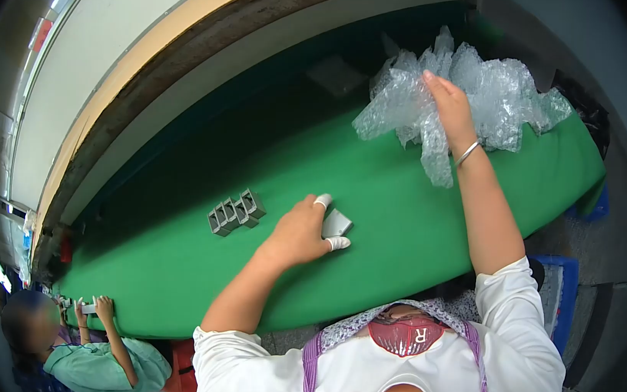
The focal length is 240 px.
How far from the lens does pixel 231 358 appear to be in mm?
232

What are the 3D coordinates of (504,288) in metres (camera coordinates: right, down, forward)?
(0.254, 0.120, 0.218)

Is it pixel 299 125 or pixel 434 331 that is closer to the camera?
pixel 434 331

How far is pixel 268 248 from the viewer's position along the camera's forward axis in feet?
1.06

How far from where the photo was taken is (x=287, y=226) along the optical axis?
1.132ft

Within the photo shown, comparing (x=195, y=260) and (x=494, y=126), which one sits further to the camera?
(x=195, y=260)

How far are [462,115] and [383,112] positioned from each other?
10.9 cm

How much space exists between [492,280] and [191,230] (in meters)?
0.66

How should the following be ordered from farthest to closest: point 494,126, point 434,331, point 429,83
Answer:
1. point 494,126
2. point 429,83
3. point 434,331

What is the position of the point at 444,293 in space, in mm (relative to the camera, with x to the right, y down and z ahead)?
(348, 255, 515)

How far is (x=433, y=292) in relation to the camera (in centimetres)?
44.7

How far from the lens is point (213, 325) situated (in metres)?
0.31

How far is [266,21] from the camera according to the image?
22.6 cm

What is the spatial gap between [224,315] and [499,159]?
1.855 feet

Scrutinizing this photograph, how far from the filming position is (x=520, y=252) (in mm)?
243

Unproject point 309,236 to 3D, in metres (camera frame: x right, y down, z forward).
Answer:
(-0.006, 0.058, 0.334)

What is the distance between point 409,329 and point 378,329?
3.8cm

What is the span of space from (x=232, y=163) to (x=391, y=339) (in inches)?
20.22

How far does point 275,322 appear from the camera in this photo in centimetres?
38.4

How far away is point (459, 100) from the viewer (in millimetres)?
244

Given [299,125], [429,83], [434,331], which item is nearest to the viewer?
[434,331]

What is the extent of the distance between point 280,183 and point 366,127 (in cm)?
23.2

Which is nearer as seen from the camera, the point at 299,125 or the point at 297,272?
the point at 297,272
